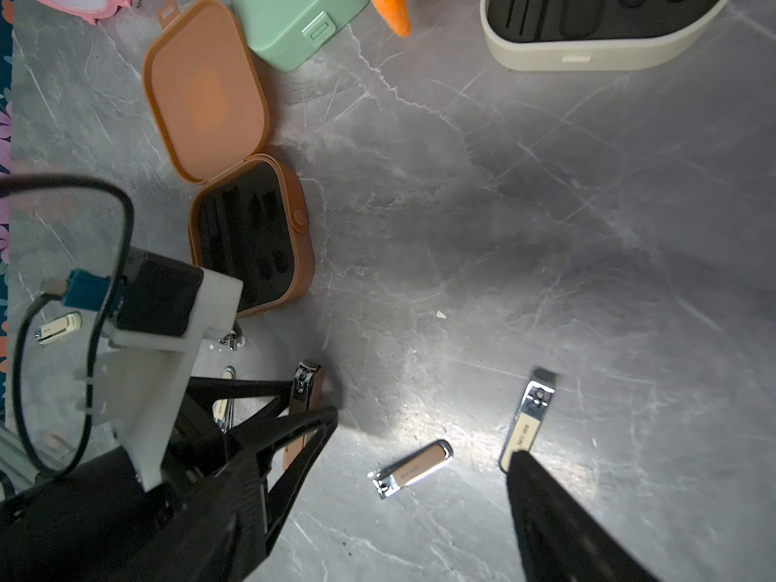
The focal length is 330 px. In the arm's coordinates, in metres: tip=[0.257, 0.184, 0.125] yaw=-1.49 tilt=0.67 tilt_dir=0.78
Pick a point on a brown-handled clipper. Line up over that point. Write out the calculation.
Brown-handled clipper: at (311, 374)
Where the gripper would land: (454, 382)
Gap right in the picture ≈ -0.099 m
Gap up in the picture ≈ -0.004 m
Picture right, in the arm's axes = (cos(yaw), sin(yaw)) = (cos(-1.49), sin(-1.49)) = (0.081, -0.997)
Picture up, in the arm's axes = (-sin(yaw), cos(yaw)) = (0.997, 0.081)
Move = gap right × picture right + gap up × picture up = -0.099 × (0.081, -0.997) + (-0.004) × (0.997, 0.081) = (-0.012, 0.098) m
Goal = tip + move = (0.257, 0.184) + (-0.012, 0.098) = (0.245, 0.282) m
Distance to move = √((-0.012)² + 0.098²) = 0.099 m
Already lined up (within 0.02 m)? 0.099 ≥ 0.02, so no
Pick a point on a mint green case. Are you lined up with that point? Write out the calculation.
Mint green case: at (288, 27)
Where the gripper would land: (454, 382)
Gap right in the picture ≈ -0.102 m
Gap up in the picture ≈ 0.217 m
Picture right, in the arm's axes = (cos(yaw), sin(yaw)) = (cos(-1.49), sin(-1.49)) = (0.081, -0.997)
Picture up, in the arm's axes = (-sin(yaw), cos(yaw)) = (0.997, 0.081)
Move = gap right × picture right + gap up × picture up = -0.102 × (0.081, -0.997) + 0.217 × (0.997, 0.081) = (0.208, 0.119) m
Goal = tip + move = (0.257, 0.184) + (0.208, 0.119) = (0.465, 0.303) m
Distance to move = √(0.208² + 0.119²) = 0.240 m
Lined up (within 0.02 m)? 0.240 ≥ 0.02, so no
